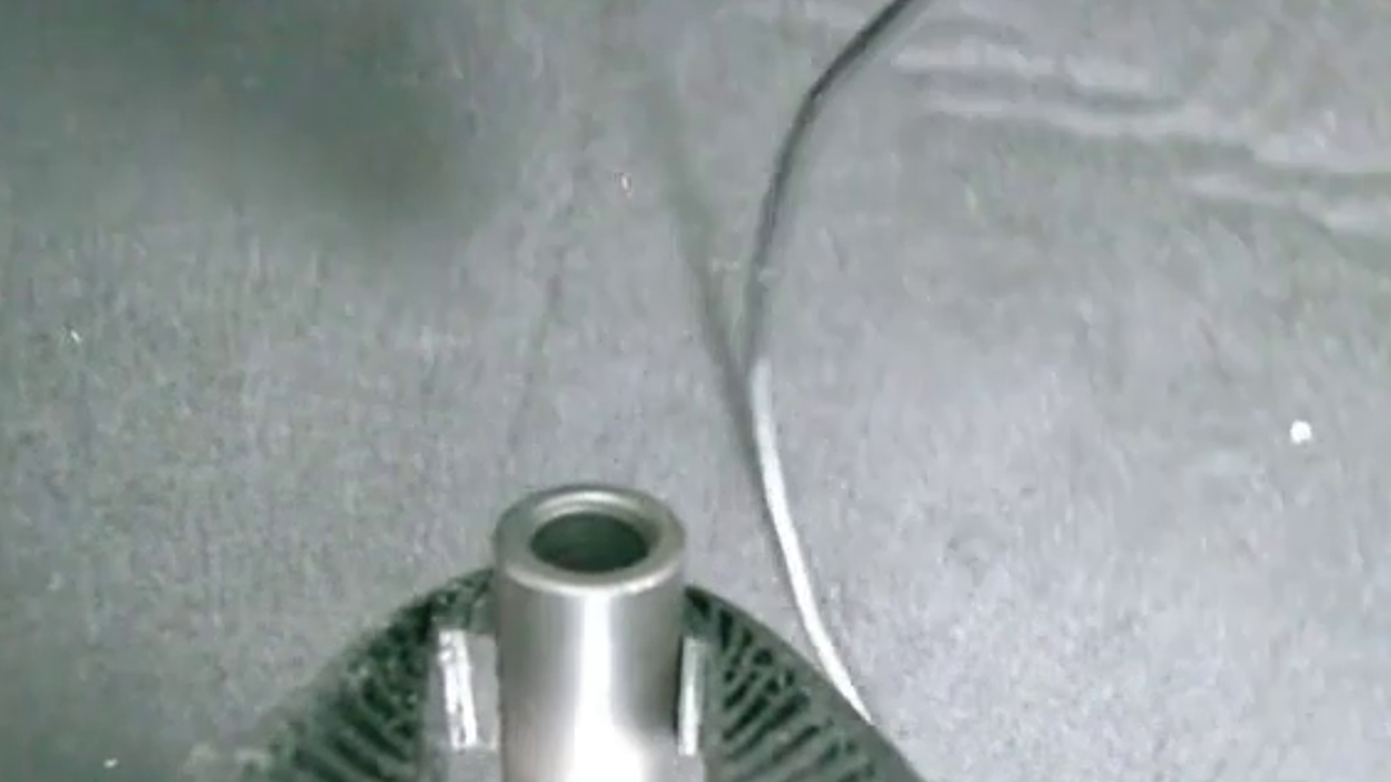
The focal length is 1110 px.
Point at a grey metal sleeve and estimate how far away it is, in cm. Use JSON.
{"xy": [627, 603], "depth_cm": 10.9}
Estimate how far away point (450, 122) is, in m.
0.178
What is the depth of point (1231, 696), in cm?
21.6
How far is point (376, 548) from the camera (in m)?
0.204
